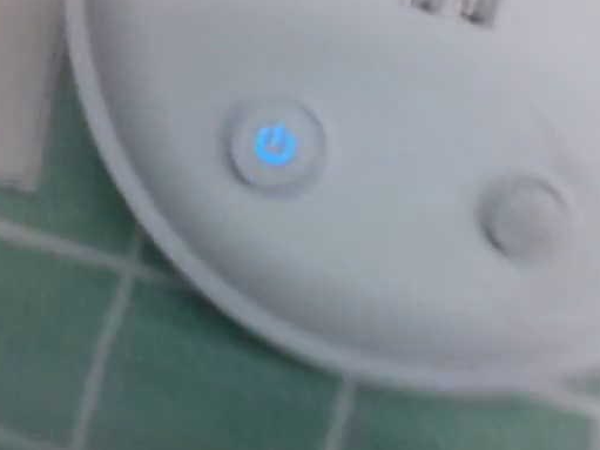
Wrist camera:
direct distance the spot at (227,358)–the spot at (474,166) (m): 0.063
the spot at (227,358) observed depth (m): 0.204
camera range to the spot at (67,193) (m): 0.207
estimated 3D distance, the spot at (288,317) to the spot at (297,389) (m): 0.028
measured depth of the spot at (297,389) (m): 0.203
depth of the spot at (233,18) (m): 0.177
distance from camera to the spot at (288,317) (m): 0.180
